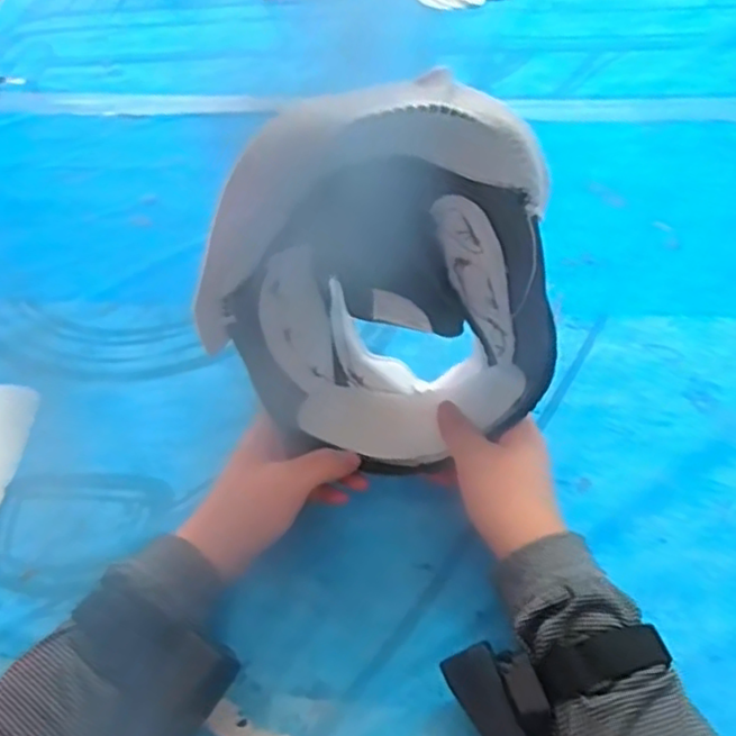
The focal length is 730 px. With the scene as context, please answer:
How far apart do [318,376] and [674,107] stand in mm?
573

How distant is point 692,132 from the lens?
0.78 m

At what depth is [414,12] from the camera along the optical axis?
101.2 cm

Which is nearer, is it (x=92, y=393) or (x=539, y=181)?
(x=539, y=181)

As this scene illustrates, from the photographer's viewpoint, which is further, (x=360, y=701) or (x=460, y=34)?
(x=460, y=34)

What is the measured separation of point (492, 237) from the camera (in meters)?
0.41

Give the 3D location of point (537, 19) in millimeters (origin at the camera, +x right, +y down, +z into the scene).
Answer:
(225, -462, 975)

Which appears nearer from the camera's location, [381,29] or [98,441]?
[98,441]

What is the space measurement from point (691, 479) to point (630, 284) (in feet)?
0.62

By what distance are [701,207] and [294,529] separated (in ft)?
1.61

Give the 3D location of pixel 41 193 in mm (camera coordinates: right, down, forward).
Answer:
(-343, -183, 768)

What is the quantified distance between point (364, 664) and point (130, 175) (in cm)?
57.9

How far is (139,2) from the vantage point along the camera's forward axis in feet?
3.53

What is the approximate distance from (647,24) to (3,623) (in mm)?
969

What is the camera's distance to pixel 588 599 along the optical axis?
38.6 centimetres

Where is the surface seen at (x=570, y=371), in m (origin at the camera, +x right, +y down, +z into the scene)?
(0.159, 0.003, 0.575)

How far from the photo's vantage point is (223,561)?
0.43m

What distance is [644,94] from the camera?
0.83 m

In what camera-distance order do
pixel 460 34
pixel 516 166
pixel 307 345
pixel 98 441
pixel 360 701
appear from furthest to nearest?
pixel 460 34 > pixel 98 441 > pixel 307 345 > pixel 360 701 > pixel 516 166

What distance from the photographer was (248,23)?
1.05 metres

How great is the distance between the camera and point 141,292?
0.67 meters

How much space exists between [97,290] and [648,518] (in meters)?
0.50

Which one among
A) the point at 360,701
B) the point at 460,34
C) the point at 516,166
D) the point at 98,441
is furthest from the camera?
the point at 460,34
